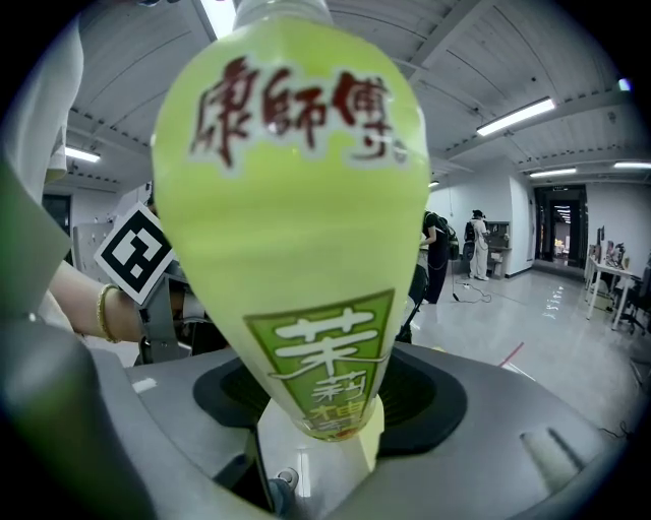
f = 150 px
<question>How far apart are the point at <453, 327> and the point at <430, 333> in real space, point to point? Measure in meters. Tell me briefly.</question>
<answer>A string stretched from the point at <453, 327> to the point at <430, 333> would measure 0.309 meters.</answer>
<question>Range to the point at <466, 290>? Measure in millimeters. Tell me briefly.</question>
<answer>The z-distance from the camera to the point at <466, 290> is 2089 millimeters.</answer>
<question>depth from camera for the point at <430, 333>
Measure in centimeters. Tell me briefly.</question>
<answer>In camera coordinates, the point at <430, 333> has a depth of 129.8 centimeters.</answer>
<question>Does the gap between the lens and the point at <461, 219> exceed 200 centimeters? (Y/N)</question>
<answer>Y.</answer>
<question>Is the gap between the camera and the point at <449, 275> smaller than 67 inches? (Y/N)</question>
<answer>N.</answer>
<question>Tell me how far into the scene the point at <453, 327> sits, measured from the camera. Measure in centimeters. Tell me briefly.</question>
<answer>The point at <453, 327> lies at roughly 130.2 centimeters from the camera.</answer>
